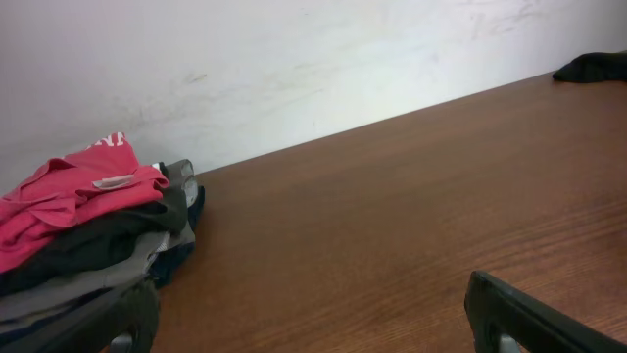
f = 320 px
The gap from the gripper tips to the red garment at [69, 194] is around 13.4 inches.
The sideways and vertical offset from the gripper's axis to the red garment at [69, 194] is 9.9 inches to the left and 3.4 inches down.
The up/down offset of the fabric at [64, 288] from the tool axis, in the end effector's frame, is 6.2 inches down.
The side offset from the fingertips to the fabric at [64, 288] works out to 9.5 inches to the left.
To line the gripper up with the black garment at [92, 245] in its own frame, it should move 8.8 inches to the left and 5.1 inches down.
